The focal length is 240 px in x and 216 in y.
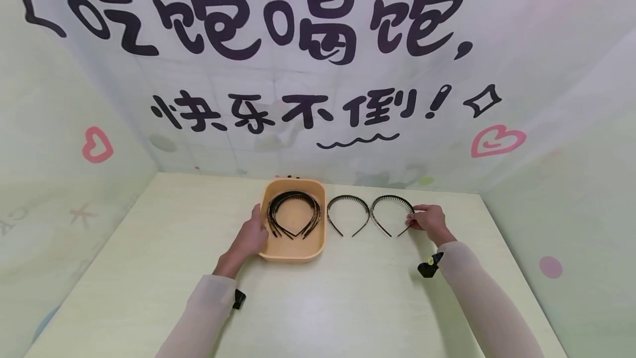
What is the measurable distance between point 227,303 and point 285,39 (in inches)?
19.75

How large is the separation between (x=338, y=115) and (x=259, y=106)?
6.62 inches

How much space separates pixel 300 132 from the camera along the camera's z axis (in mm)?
563

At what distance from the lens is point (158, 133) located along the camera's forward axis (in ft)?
1.90

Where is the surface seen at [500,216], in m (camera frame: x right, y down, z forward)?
(0.491, 0.123, 0.670)

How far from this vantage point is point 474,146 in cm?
59.6

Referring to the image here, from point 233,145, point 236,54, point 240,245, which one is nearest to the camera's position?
point 236,54

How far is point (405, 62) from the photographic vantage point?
1.414 ft

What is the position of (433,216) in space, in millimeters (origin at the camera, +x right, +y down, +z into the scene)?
(249, 101, 553)

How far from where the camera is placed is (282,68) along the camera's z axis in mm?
435

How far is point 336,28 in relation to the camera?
0.38m

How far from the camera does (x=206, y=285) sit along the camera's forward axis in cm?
40.8

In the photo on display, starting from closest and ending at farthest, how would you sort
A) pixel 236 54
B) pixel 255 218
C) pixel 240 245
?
pixel 236 54, pixel 240 245, pixel 255 218

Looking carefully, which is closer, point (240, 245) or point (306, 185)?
point (240, 245)

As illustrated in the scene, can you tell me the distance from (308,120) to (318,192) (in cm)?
22.1

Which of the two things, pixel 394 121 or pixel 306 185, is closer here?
pixel 394 121

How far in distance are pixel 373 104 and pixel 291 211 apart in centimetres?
35.9

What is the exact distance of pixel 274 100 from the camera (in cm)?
49.1

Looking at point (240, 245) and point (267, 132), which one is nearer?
point (240, 245)

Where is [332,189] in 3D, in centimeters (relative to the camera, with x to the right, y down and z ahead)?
(1.7, 4.3, 71.9)

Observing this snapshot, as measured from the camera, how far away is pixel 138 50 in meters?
0.41

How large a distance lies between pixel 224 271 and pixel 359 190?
0.43 m

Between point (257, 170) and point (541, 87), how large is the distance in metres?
0.69
